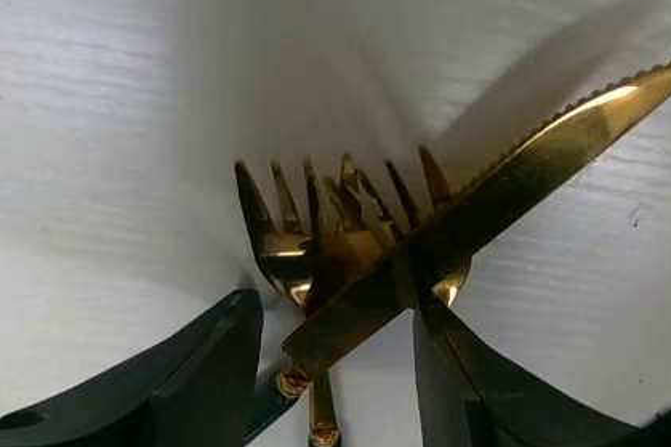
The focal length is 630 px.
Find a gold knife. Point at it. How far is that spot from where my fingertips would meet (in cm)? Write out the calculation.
Where the fingertips would meet: at (331, 307), depth ≈ 14.9 cm
Gold knife: at (575, 135), depth ≈ 11.7 cm
Ahead = object depth - fingertip depth = 11.7 - 14.9 = -3.2 cm
Right of the fingertips ≈ 4.7 cm
Down from the fingertips ≈ -3.6 cm
Distance = √(ahead² + right² + down²) = √((-3.2)² + 4.7² + (-3.6)²) = 6.7 cm
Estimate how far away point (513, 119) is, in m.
0.120
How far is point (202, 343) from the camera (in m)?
0.110
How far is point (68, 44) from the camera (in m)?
0.106
